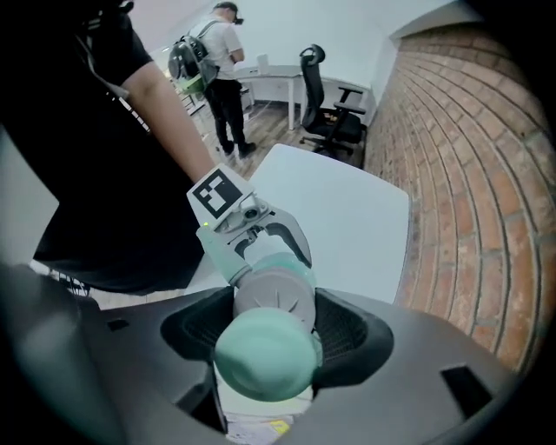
Do you think the surface at (x=270, y=212) or the surface at (x=301, y=178) is closer to the camera? Format: JSON

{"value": "surface at (x=270, y=212)"}

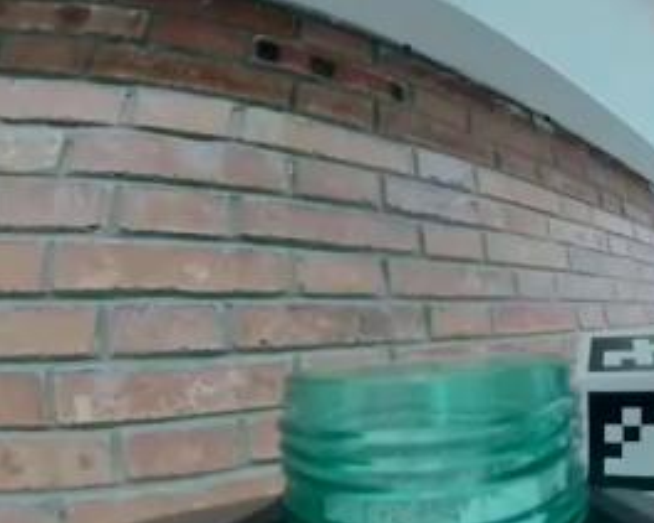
Do you think the surface at (x=291, y=48) or the surface at (x=605, y=435) is closer to the camera? Format: JSON

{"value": "surface at (x=605, y=435)"}

